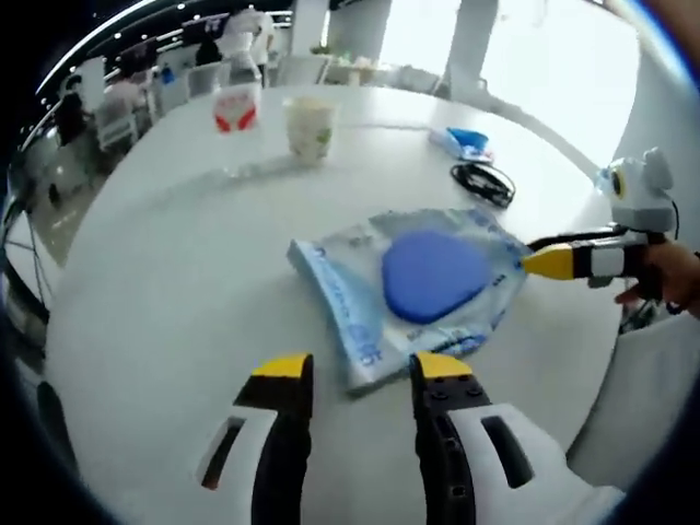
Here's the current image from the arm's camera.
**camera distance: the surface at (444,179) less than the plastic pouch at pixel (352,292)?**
No

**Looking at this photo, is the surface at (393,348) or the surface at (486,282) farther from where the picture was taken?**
The surface at (486,282)

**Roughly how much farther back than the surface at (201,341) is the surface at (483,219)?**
102 mm

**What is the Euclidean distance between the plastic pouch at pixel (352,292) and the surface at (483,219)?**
167 mm

